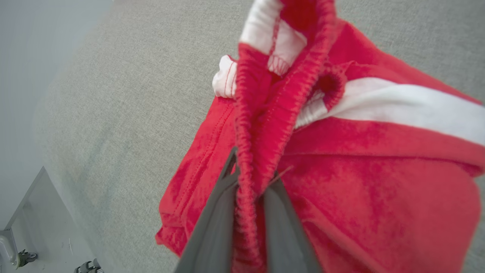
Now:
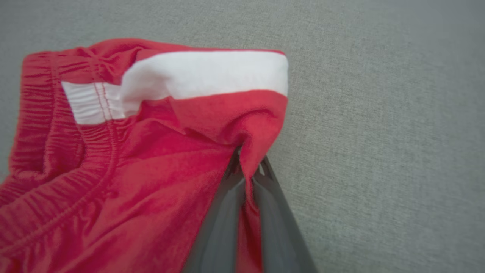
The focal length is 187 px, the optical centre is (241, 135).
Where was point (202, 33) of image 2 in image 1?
[445, 24]
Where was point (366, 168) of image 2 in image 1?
out of view
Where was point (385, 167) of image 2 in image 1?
out of view
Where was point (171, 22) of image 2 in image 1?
[398, 11]
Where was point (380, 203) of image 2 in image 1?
out of view
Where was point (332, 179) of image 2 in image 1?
out of view
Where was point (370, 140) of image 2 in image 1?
out of view
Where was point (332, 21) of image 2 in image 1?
out of view
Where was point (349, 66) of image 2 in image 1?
out of view
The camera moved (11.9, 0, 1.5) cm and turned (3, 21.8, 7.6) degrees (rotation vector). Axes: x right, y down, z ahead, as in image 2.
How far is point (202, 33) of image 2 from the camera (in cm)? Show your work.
Match in image 1: (445, 24)
Lens distortion: too large to triangulate
Depth by eye ≈ 16.8 cm
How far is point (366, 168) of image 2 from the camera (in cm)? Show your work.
Match in image 1: out of view, so can't triangulate
Depth by eye ≈ 12.2 cm
